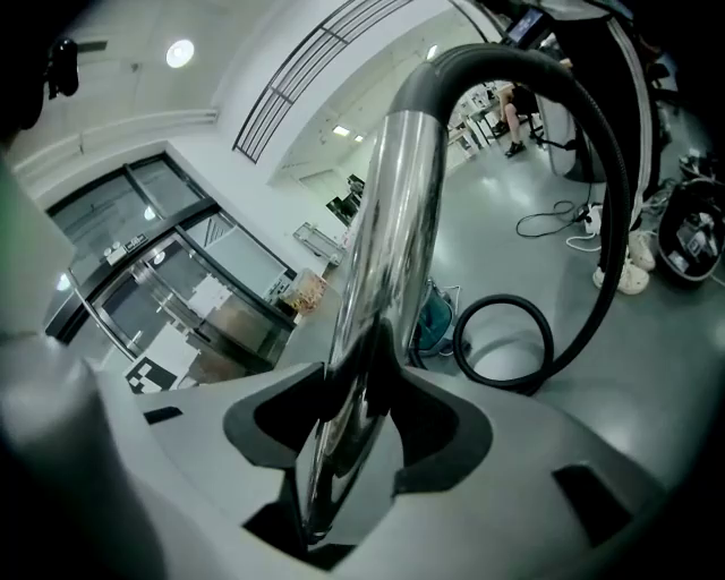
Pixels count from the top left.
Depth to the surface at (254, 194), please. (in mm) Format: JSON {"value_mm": 2876}
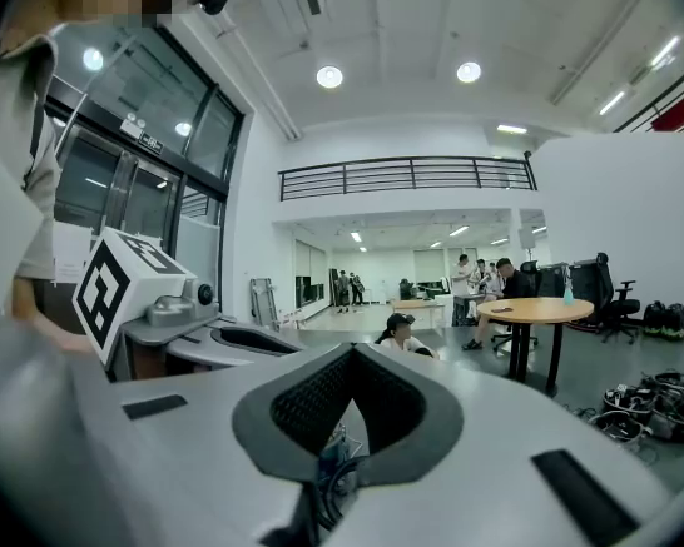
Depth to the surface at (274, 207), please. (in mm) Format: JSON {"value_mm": 4137}
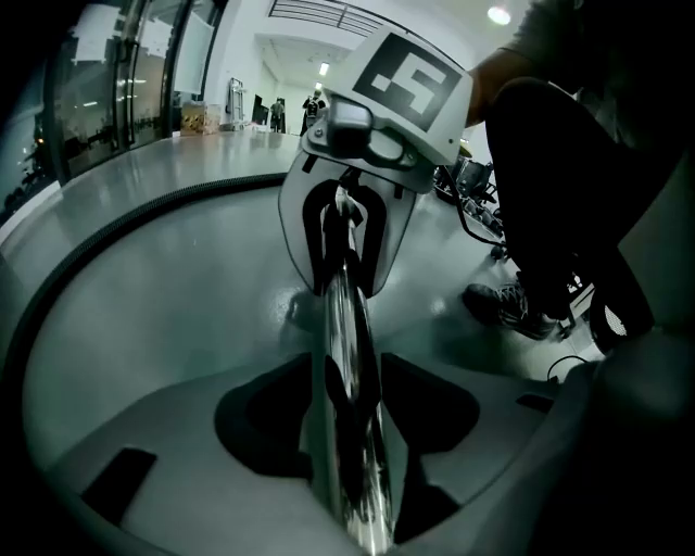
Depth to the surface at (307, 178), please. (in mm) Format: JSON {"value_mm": 116}
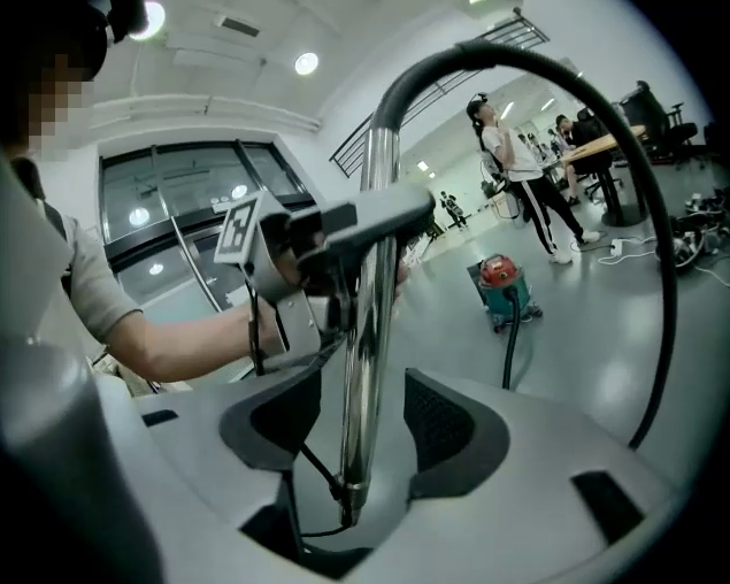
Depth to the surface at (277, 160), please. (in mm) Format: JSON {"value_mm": 3201}
